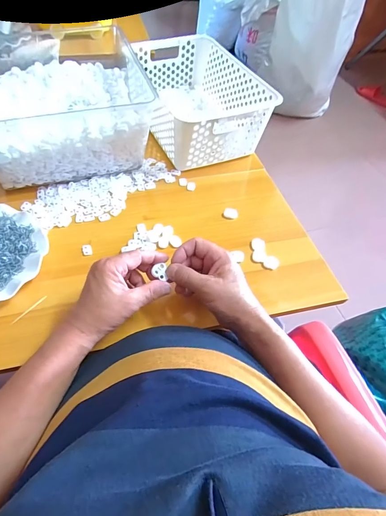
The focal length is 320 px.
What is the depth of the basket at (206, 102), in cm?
64.7
